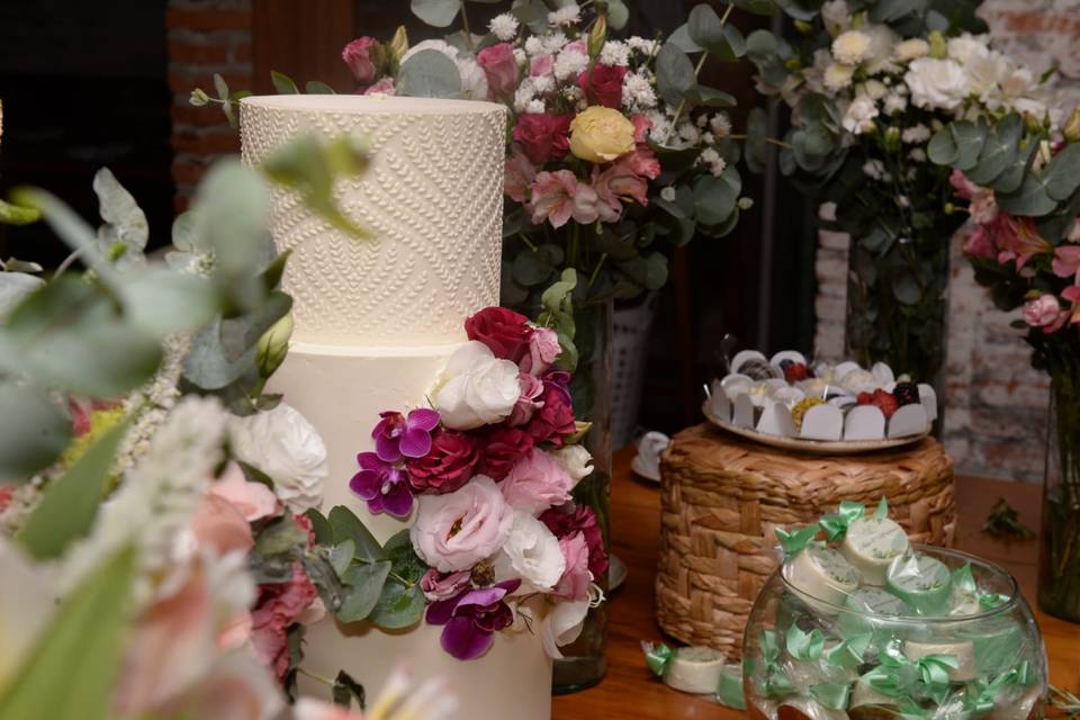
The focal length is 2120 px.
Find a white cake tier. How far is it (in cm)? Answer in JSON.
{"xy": [399, 212], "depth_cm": 157.0}
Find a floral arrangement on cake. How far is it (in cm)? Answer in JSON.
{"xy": [487, 493], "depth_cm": 155.1}
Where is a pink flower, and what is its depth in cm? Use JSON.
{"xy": [279, 618], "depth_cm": 131.5}
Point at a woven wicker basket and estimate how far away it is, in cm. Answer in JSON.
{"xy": [762, 502], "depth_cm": 189.0}
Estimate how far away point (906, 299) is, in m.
2.317
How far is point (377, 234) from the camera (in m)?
1.534
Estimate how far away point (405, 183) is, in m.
1.562
